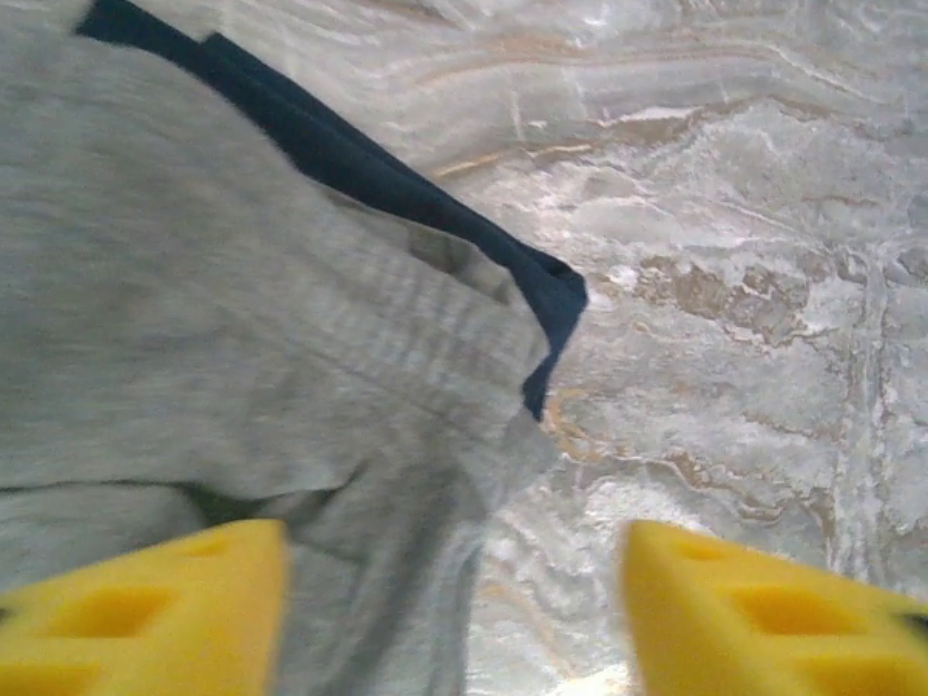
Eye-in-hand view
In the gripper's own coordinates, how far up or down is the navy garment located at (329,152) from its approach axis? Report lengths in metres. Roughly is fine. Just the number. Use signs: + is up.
0.03
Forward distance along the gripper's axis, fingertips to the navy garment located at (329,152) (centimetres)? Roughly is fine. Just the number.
19
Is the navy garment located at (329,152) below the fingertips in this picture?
no
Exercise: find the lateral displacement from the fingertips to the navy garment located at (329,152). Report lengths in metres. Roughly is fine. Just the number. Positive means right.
-0.05
